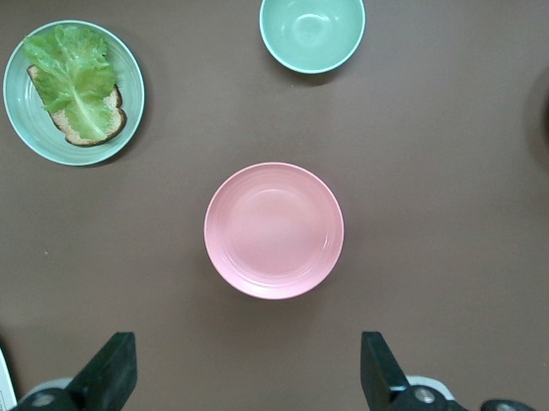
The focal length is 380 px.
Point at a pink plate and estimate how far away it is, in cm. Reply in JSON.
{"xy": [274, 221], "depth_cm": 56.6}
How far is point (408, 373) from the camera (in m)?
0.583
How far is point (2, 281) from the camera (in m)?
0.585
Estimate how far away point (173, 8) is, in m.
0.541
